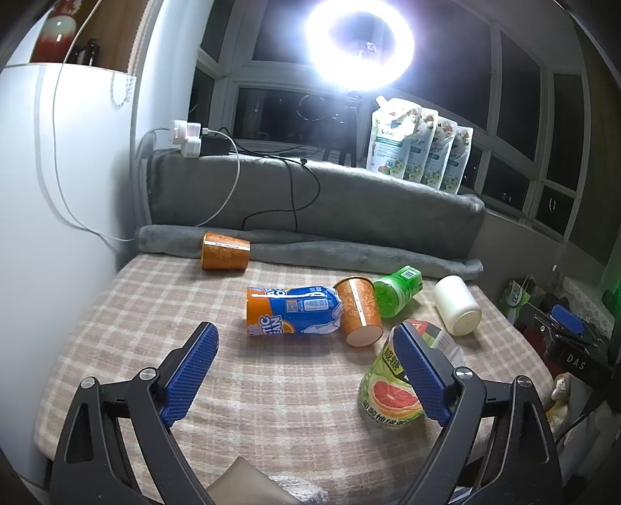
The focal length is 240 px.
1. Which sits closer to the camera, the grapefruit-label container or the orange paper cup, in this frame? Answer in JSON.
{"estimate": "grapefruit-label container"}
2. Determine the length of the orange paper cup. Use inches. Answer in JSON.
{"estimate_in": 4.0}
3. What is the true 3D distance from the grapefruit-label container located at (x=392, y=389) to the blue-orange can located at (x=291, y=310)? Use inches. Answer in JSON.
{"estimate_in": 5.9}
